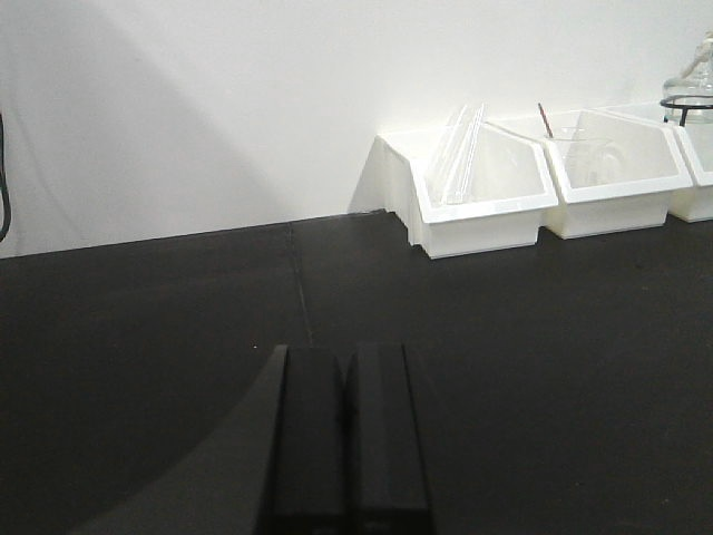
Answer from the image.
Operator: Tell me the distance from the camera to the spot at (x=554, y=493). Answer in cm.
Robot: Its depth is about 32.0 cm.
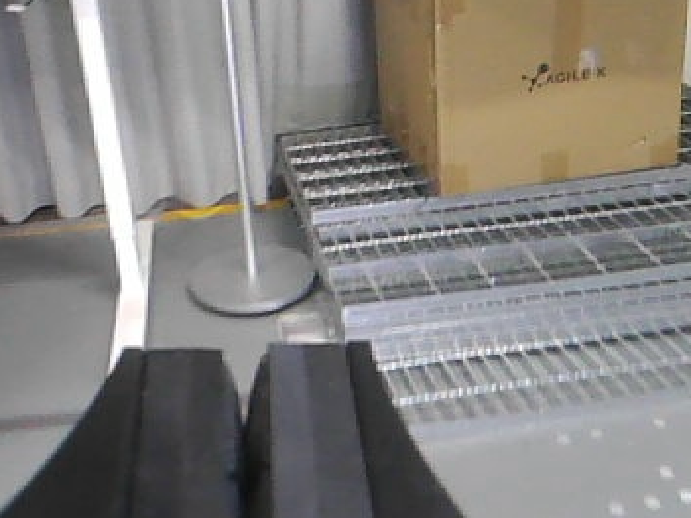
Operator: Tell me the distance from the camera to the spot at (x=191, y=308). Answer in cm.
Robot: Its depth is about 205.6 cm.
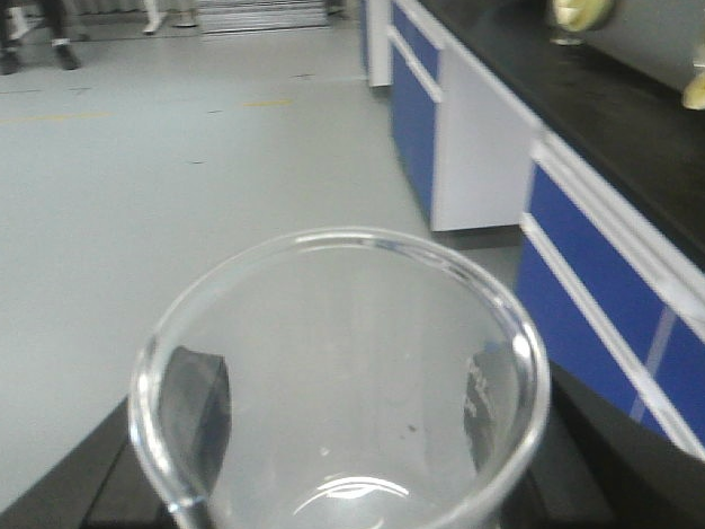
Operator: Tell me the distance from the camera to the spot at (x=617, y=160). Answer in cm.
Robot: Its depth is about 70.9 cm.
